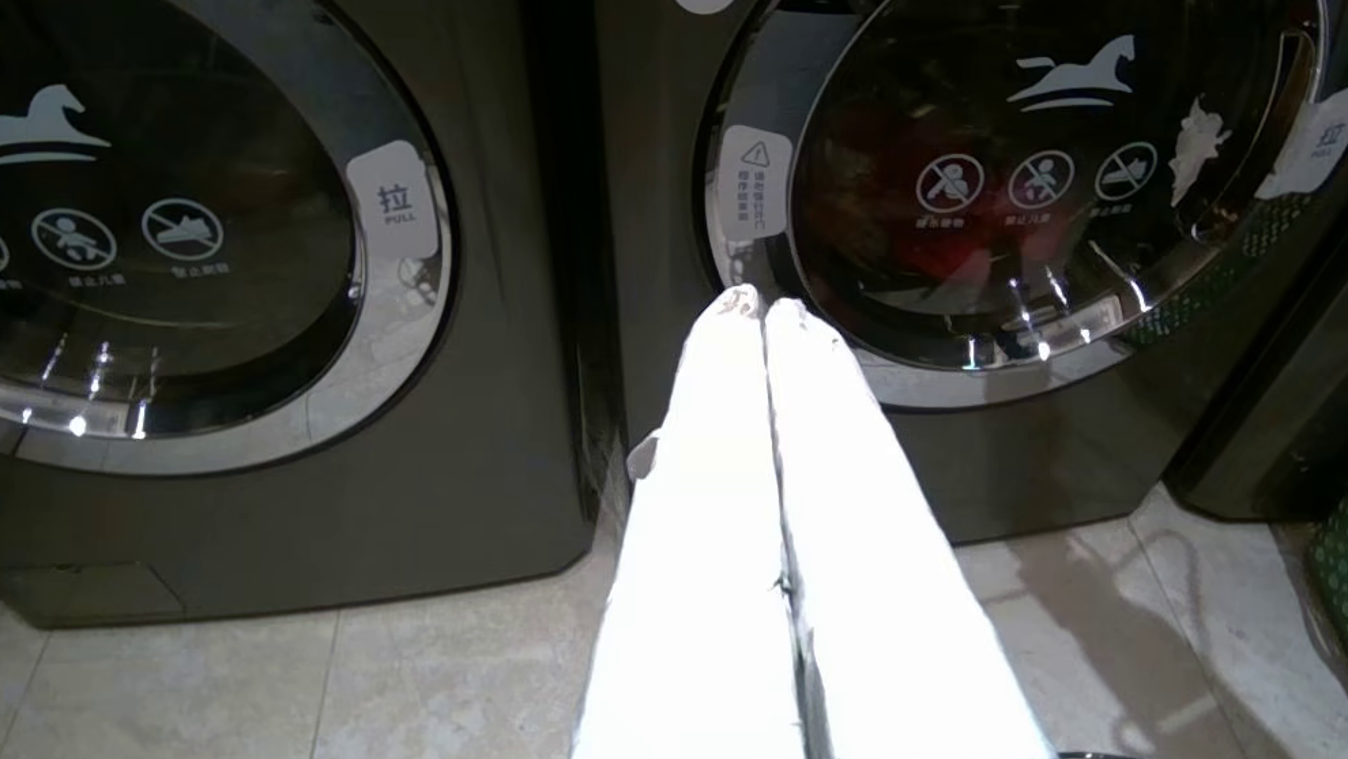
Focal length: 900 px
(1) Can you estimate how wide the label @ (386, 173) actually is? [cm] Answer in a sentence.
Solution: To fit around the label @ (386, 173), the fingers should spread 5.5 cm.
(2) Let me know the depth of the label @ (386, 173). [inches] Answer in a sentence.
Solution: The estimated depth of the label @ (386, 173) from the camera is 25.5 in.
